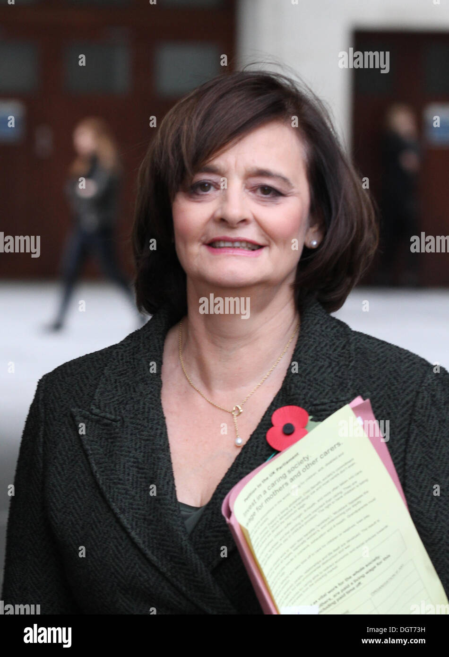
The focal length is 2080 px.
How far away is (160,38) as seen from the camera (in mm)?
27469

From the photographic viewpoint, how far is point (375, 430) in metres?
3.56

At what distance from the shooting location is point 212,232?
13.4ft

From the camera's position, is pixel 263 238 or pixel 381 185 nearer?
pixel 263 238

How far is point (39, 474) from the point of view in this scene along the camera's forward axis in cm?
425

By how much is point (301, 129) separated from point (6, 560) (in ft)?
3.63

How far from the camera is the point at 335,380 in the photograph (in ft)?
13.4

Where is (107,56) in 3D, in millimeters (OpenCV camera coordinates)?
(-1551, -3607, 27516)

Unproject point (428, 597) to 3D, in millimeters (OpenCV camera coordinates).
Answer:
(336, 442, 3410)

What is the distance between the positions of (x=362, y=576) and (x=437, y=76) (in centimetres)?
2458

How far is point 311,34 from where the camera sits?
81.7ft

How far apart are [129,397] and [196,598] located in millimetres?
607

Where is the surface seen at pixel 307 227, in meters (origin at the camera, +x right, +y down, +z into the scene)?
(0.18, -0.21, 4.39)

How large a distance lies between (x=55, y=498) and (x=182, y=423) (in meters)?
0.34

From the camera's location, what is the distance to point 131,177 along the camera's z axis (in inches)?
1099

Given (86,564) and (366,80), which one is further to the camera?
(366,80)

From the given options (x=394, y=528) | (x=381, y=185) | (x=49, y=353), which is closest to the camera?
(x=394, y=528)

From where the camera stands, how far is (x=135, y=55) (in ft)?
90.2

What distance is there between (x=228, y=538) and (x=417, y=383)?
0.50m

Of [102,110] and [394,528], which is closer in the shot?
[394,528]

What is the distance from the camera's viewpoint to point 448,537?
12.4ft

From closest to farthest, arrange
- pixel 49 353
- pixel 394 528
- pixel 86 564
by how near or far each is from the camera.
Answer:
1. pixel 394 528
2. pixel 86 564
3. pixel 49 353

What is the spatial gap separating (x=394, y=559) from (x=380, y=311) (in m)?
19.0
